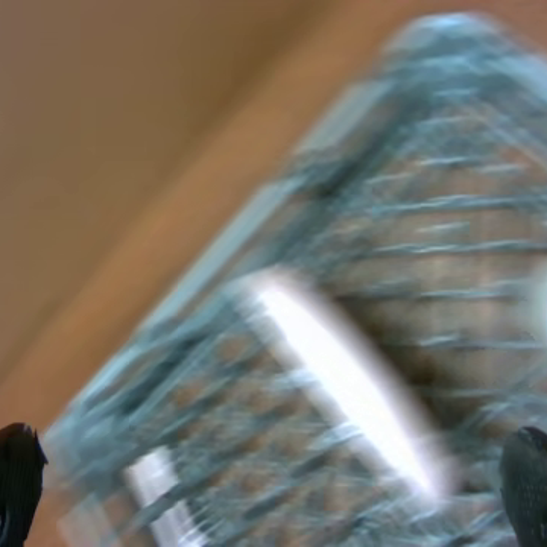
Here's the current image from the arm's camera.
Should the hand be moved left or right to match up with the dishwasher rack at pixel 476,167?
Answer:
right
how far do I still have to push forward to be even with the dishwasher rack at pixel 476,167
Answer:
~33.4 centimeters
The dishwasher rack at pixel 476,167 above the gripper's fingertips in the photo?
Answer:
yes
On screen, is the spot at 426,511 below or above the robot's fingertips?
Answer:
below
